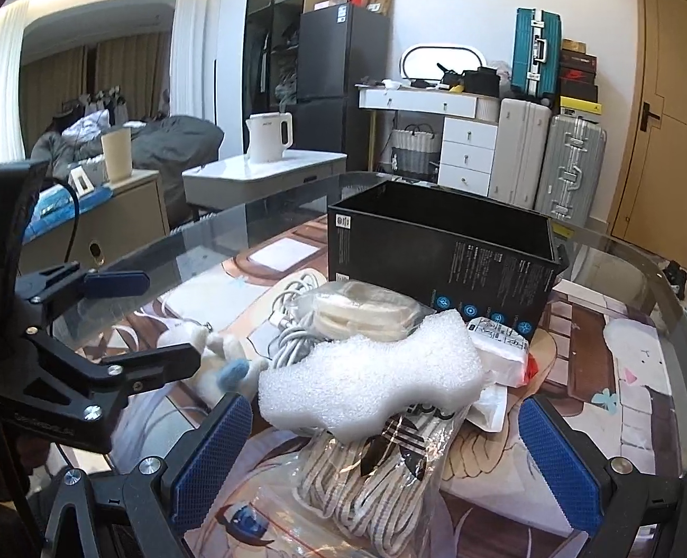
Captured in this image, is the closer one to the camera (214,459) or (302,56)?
(214,459)

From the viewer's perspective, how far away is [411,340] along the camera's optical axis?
5.07 inches

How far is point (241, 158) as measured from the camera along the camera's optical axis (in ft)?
4.884

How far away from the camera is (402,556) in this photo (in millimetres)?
98

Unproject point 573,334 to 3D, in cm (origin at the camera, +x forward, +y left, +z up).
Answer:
(22.5, -19.6, -4.4)

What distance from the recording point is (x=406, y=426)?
0.411 feet

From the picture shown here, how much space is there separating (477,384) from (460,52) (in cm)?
249.1

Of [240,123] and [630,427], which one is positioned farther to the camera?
[240,123]

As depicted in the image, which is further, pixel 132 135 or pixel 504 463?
pixel 132 135

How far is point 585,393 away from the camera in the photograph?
169mm

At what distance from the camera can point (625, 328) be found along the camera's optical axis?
0.227 meters

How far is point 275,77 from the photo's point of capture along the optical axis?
248.4 centimetres

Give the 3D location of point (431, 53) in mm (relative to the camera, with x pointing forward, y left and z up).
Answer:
(1923, -580, 1698)

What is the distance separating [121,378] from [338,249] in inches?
7.30

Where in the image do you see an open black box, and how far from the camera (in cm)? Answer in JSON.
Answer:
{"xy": [445, 263], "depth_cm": 21.8}

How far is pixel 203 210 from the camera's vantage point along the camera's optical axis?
4.332 feet

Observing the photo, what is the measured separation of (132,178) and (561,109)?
2038 millimetres

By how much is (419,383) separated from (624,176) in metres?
2.451
